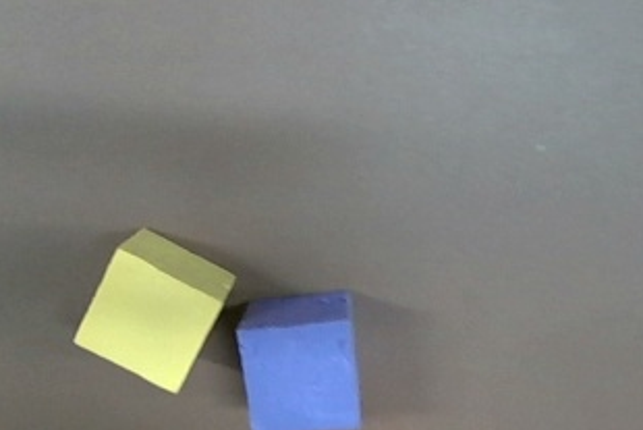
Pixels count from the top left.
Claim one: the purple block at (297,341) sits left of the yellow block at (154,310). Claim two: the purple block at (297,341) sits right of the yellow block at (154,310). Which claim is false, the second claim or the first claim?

The first claim.

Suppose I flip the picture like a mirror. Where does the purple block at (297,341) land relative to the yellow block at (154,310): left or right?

Left.

